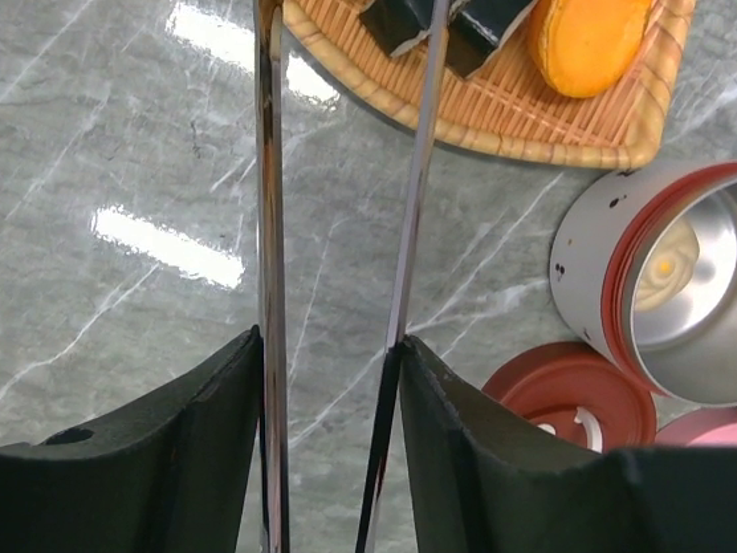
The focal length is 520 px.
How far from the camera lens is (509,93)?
25.8 cm

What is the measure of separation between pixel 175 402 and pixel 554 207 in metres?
0.254

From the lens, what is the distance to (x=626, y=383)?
1.020 ft

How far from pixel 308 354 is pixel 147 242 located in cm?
10.7

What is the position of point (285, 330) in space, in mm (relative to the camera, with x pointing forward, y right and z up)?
(288, -46, -30)

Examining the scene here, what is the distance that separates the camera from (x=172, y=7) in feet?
0.796

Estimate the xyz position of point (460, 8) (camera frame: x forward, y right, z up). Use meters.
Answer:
(0.214, 0.038, 0.110)

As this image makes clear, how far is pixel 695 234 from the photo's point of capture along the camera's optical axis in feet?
0.873

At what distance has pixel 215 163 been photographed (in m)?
0.264

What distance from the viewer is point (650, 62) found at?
0.811 ft

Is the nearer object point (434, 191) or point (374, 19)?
point (374, 19)

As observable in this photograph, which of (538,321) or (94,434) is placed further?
(538,321)

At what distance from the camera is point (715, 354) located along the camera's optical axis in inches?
11.20

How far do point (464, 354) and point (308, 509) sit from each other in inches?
5.54

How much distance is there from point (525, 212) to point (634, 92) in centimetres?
7.8

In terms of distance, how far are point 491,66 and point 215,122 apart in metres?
0.140

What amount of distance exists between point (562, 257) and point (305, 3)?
0.179 m

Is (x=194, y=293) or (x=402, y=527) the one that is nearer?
(x=194, y=293)

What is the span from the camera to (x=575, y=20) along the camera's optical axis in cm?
22.5

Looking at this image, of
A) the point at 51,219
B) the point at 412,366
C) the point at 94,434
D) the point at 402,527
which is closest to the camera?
the point at 94,434

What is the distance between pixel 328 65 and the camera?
0.235 m

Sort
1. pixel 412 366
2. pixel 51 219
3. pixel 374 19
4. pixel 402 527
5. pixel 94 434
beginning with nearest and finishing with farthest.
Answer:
pixel 94 434 → pixel 412 366 → pixel 374 19 → pixel 51 219 → pixel 402 527

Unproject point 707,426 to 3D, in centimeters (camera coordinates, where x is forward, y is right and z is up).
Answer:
(33.0, 21.3, -9.5)
